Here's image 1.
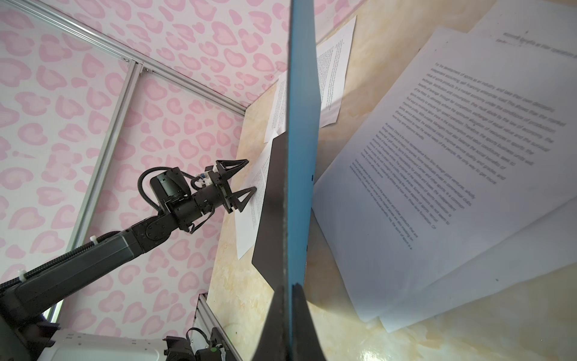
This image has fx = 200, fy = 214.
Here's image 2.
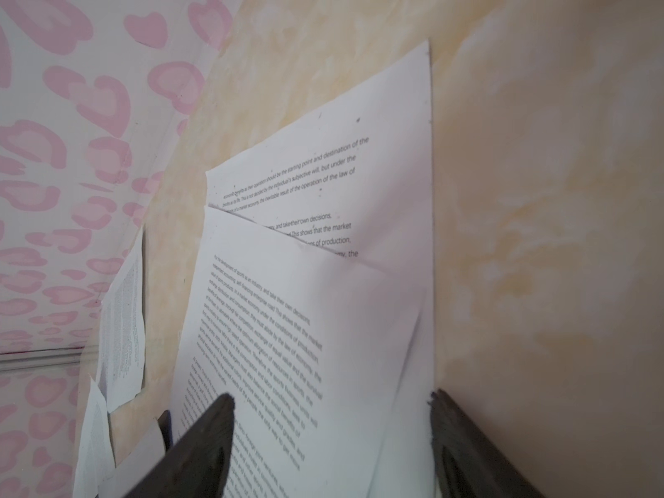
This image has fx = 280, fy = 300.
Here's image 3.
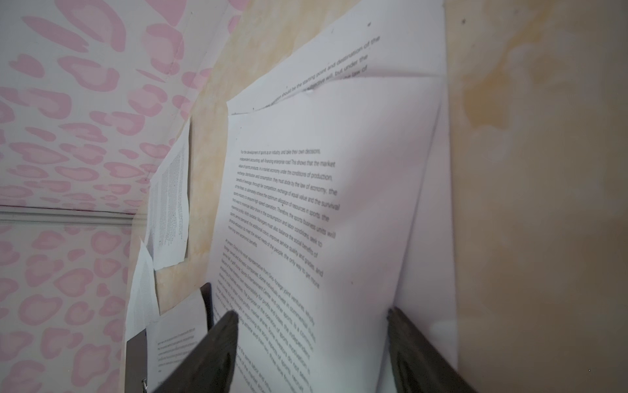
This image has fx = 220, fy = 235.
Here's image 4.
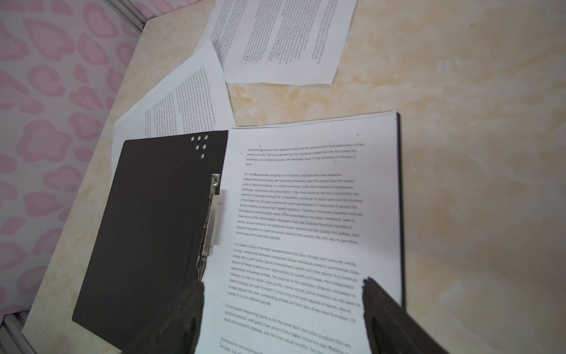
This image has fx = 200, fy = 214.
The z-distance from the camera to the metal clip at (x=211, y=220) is 25 centimeters.
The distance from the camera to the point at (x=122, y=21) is 54 centimeters.
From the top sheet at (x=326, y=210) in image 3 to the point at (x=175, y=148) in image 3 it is 38 centimeters.
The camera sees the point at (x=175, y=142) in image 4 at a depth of 34 centimeters.
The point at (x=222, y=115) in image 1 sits 87 centimeters from the camera.
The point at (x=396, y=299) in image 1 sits 23 centimeters from the camera.
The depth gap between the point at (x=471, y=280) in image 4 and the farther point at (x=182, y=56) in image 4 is 25 centimeters.
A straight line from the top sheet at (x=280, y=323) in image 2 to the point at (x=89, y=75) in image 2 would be 33 centimeters long.
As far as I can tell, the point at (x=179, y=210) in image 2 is 31 centimeters from the camera.
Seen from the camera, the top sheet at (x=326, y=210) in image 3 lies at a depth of 13 centimeters.
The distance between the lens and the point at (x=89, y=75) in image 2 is 29 centimeters.
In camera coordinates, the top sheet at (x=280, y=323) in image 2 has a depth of 16 centimeters.
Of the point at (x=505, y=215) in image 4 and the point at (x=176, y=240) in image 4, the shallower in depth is the point at (x=505, y=215) in image 4.
